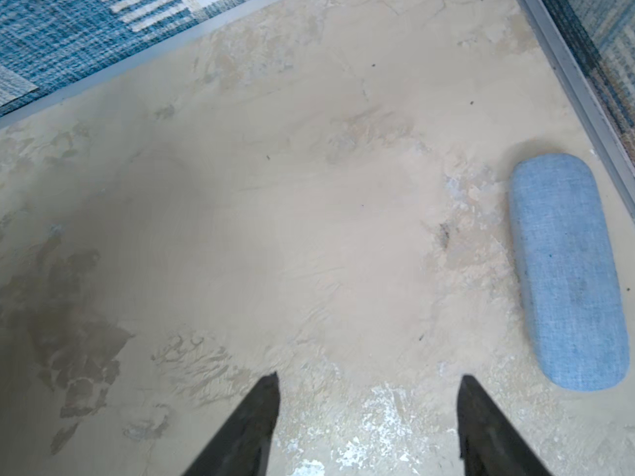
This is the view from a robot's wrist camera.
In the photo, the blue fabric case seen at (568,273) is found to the right of the gripper.
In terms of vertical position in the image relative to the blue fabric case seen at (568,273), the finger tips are further down.
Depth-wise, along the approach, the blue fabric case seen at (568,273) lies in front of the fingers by 0.127 m.
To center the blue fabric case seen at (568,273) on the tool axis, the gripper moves 0.143 m to the right and 0.053 m down.
